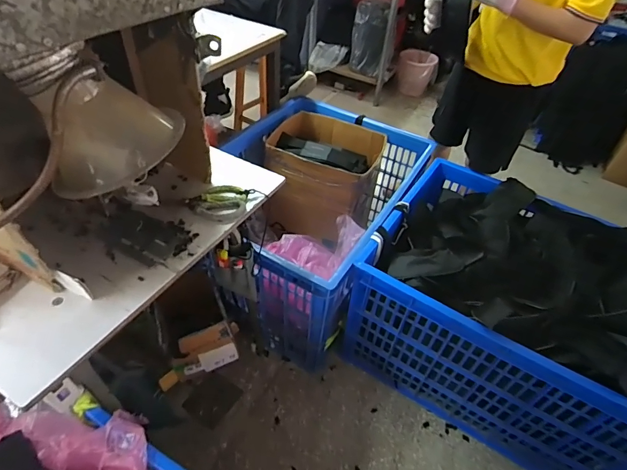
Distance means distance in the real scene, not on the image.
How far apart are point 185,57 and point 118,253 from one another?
0.362m

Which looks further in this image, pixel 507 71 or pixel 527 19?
pixel 507 71

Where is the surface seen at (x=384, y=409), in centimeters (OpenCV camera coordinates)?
(22.2, 54.3, 117.2)

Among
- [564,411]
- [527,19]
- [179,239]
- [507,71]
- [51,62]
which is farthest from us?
[507,71]

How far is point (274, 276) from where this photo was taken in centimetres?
105.3

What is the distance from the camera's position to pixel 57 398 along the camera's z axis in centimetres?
65.9

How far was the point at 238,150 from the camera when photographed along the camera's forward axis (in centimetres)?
137.7

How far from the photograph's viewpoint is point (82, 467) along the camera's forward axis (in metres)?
0.691

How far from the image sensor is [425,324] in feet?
3.138

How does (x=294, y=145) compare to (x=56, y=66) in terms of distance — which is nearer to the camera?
(x=56, y=66)

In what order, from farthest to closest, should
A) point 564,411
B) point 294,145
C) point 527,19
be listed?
point 294,145 → point 527,19 → point 564,411

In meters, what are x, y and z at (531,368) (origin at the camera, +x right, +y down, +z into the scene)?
(0.482, 0.293, 0.816)

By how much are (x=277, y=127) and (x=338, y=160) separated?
11.18 inches

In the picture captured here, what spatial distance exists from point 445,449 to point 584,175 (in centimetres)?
168.2

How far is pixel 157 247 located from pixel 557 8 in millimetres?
1091

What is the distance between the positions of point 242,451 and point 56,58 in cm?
102.7

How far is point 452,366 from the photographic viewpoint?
0.988 meters

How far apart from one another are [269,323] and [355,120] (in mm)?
837

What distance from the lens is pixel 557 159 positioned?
2.071 metres

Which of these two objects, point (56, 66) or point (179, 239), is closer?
point (56, 66)

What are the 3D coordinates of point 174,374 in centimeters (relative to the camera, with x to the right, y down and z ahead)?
(-38.0, 38.4, 106.3)

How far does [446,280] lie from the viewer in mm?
1060

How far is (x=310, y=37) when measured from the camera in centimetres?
237.7
